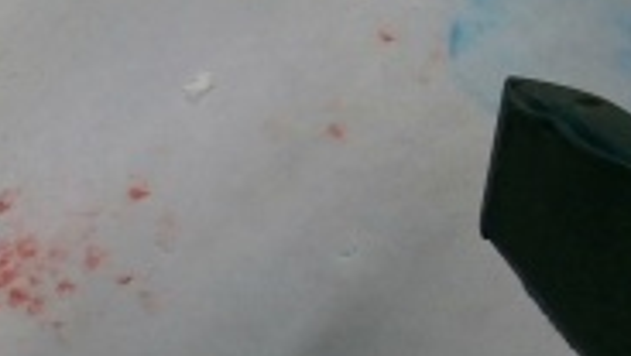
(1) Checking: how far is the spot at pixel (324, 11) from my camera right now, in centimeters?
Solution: Roughly 18.6 centimeters
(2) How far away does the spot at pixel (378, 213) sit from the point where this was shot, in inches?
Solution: Roughly 6.1 inches
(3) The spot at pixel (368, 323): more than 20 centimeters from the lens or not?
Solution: Nope
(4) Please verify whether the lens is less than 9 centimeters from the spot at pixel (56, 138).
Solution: Nope
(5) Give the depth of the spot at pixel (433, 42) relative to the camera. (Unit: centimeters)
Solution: Roughly 17.8 centimeters
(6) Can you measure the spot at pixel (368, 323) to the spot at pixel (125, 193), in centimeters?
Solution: Roughly 6.0 centimeters
